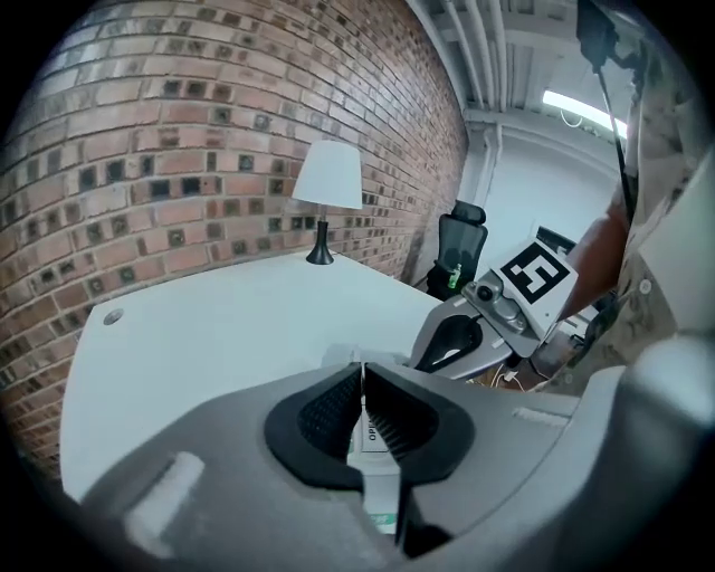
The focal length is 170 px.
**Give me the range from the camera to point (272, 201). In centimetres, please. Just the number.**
44.1

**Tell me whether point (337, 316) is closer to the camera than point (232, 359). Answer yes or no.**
No.

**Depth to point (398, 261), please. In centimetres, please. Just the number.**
138.8

